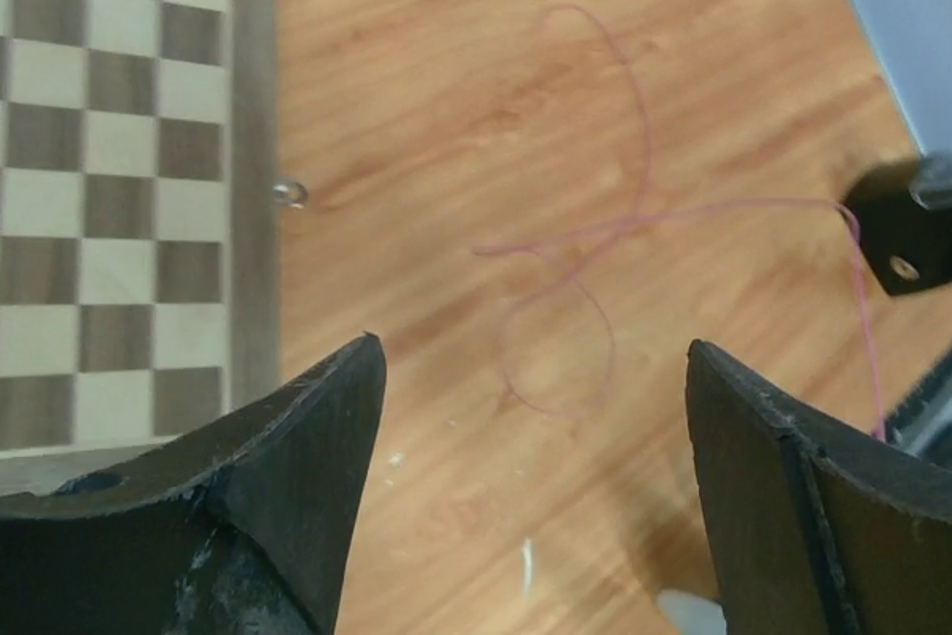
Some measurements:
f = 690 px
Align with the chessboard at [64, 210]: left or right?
That's left.
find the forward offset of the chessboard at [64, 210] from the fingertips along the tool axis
13.5 centimeters from the fingertips.
